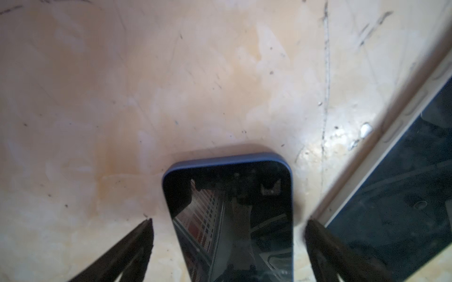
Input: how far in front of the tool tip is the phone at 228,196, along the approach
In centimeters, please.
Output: 0.7 cm.
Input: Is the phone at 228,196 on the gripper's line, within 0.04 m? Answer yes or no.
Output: Yes.
